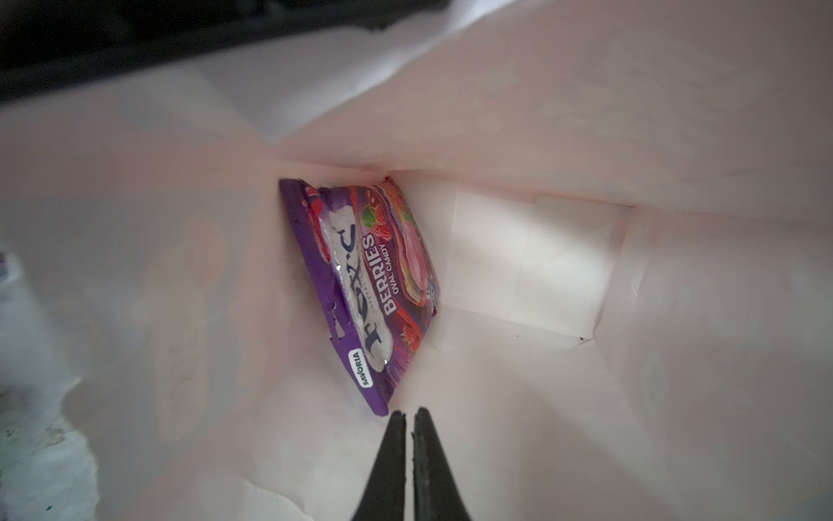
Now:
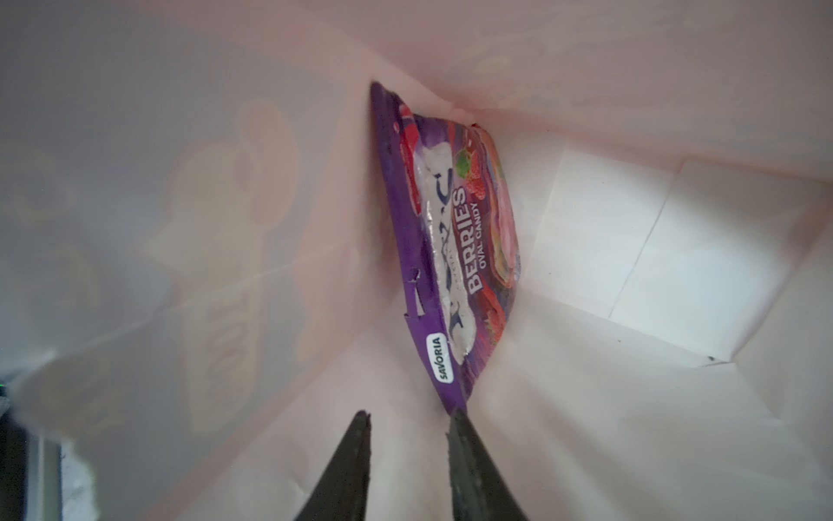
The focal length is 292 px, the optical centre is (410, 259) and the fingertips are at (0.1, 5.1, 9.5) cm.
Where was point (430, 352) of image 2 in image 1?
[352, 365]
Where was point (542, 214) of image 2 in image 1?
[449, 243]
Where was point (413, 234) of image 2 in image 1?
[326, 276]
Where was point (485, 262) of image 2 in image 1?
[397, 289]
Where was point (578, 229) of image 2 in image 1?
[476, 251]
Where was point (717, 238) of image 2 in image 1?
[568, 249]
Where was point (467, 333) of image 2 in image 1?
[385, 346]
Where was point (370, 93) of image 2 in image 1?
[279, 187]
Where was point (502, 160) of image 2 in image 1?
[410, 204]
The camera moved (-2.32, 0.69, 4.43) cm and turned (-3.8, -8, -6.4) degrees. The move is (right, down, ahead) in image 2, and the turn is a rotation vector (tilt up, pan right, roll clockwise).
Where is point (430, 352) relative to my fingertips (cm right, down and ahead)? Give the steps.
In image 1: (352, 365)
Lens distortion: small
With the camera's turn undone = (352, 365) rotated by (3.8, 8, 6.4) degrees = (384, 337)
Disparity in x = 384 - 430 = -46 px
Pixels from centre = 384 - 410 = -26 px
Depth = (focal length × move right - pixels from centre × move ahead) / disparity = (292 × (-2.32) - (-26) × 4.43) / (-46) = (-677.44 - (-115.18)) / (-46) = -562.26 / (-46) = 12.2 cm
Right of the camera ≈ 0.8 cm
Down from the camera ≈ 3.6 cm
From the fingertips = (right, down, depth) - fingertips = (0.8, 3.6, 12.2) - (0.1, 5.1, 9.5) = (0.7, -1.5, 2.7) cm
Between the fingers? no
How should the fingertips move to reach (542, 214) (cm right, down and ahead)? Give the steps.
In image 1: (449, 243)
Lens distortion: small
With the camera's turn undone = (449, 243) rotated by (3.8, 8, 6.4) degrees = (495, 230)
Disparity in x = 495 - 542 = -47 px
Pixels from centre = 495 - 410 = 85 px
Depth = (focal length × move right - pixels from centre × move ahead) / disparity = (292 × (-2.32) - 85 × 4.43) / (-47) = (-677.44 - 376.55) / (-47) = -1053.99 / (-47) = 22.4 cm
Right of the camera ≈ 10.1 cm
Down from the camera ≈ -3.2 cm
From the fingertips = (right, down, depth) - fingertips = (10.1, -3.2, 22.4) - (0.1, 5.1, 9.5) = (10.0, -8.3, 12.9) cm
Between the fingers? no
